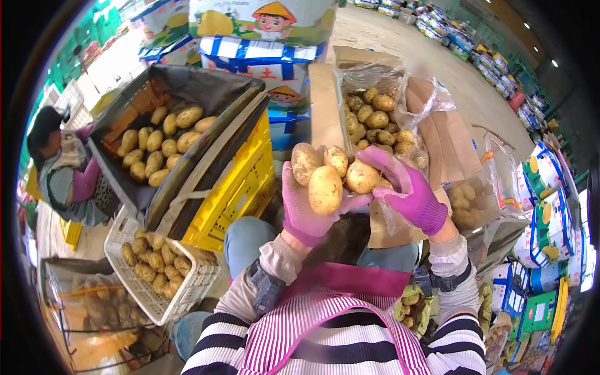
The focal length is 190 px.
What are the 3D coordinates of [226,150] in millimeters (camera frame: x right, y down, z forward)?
(-177, -110, 376)

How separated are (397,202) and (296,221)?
159 mm

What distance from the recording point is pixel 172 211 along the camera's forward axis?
0.959 ft

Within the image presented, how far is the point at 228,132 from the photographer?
1.170 ft

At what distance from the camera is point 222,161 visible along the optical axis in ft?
1.25

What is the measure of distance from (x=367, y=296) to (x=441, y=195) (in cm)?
35.6

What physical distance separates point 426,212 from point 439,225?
0.106 ft

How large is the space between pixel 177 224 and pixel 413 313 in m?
0.95

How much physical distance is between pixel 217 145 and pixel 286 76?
34.8cm

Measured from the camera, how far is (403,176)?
24.9cm

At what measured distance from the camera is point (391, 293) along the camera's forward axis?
461mm

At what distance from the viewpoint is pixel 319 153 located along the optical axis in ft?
1.13

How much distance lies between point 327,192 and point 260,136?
339 mm

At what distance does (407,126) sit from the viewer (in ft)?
1.86

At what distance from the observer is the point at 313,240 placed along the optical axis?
0.32 meters

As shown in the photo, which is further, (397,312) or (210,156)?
(397,312)

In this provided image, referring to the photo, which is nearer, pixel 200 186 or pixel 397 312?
pixel 200 186

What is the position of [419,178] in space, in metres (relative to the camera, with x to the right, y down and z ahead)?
(0.157, -0.033, 0.239)

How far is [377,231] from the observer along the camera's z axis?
433mm

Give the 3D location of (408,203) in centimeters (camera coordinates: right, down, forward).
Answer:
(14.0, 0.1, 24.6)

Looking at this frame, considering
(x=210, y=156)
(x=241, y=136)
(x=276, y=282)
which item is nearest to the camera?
(x=276, y=282)

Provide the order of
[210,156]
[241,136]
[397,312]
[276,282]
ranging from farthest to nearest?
[397,312]
[241,136]
[210,156]
[276,282]

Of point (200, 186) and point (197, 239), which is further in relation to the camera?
point (197, 239)
